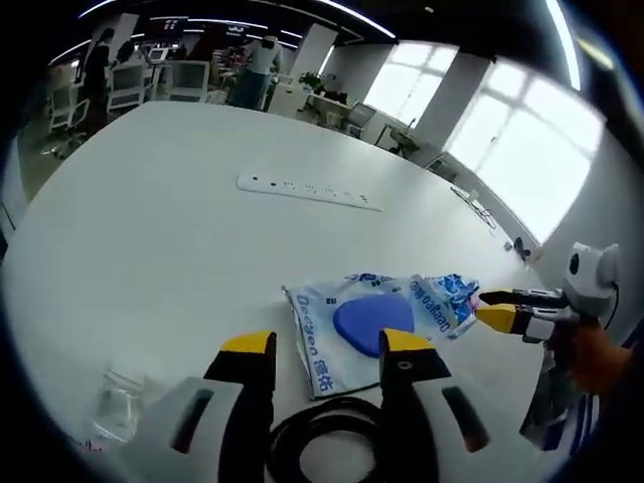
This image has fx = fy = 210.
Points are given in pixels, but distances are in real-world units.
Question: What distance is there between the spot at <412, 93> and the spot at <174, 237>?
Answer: 386.4cm.

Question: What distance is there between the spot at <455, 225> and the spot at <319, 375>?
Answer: 67.9cm.

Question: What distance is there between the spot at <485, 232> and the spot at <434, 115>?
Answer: 241.1cm.

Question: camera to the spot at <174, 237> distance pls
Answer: 19.5cm.

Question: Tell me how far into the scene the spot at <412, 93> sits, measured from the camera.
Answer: 272.4cm.

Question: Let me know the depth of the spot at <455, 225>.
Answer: 63.5cm.

